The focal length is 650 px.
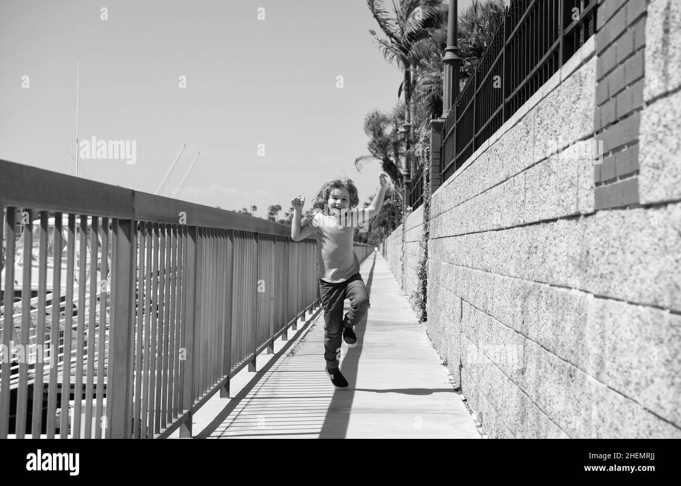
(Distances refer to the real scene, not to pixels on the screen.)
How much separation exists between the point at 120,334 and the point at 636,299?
7.01 ft

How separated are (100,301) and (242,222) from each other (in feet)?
9.06

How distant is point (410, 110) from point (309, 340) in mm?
23030

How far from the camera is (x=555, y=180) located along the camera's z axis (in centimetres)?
287

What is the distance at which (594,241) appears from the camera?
2.37 metres

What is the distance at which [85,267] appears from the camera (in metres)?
2.59

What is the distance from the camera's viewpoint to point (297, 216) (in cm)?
550

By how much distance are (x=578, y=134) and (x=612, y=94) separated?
37 cm

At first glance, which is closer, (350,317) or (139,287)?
(139,287)

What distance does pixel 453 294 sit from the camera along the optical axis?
6.18 meters

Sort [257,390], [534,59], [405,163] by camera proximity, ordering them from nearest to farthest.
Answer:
[534,59] → [257,390] → [405,163]

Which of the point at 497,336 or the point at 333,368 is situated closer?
the point at 497,336

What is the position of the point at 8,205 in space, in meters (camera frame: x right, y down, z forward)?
(-1.04, -0.12, 2.04)

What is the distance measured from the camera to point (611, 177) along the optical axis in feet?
7.29

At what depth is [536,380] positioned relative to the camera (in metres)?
3.08

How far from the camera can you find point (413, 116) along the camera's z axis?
2834cm

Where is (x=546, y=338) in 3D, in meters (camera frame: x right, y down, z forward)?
(0.93, 0.43, 2.95)

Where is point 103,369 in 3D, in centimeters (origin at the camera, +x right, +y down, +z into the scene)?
(-102, 55, 281)

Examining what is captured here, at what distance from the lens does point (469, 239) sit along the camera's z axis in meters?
5.27

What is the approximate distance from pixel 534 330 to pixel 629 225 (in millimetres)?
1174

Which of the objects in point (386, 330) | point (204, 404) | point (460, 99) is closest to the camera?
point (204, 404)

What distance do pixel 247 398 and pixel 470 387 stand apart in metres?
1.75

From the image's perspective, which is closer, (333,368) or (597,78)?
(597,78)
